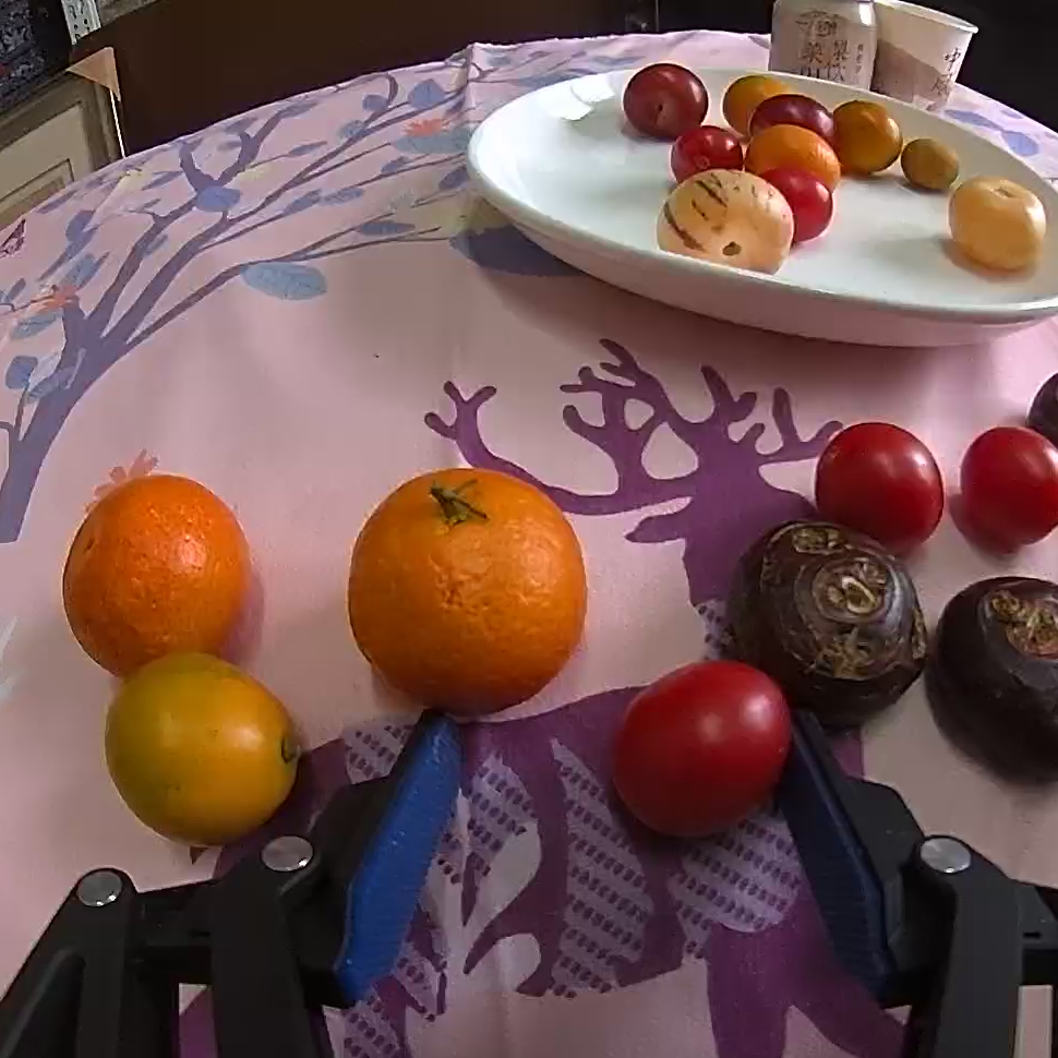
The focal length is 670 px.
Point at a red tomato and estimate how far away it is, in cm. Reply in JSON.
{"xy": [701, 748], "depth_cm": 10.1}
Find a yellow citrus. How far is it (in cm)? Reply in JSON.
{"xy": [200, 748], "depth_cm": 9.4}
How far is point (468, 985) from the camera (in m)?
0.099
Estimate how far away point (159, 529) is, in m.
0.111
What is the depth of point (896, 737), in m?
0.124
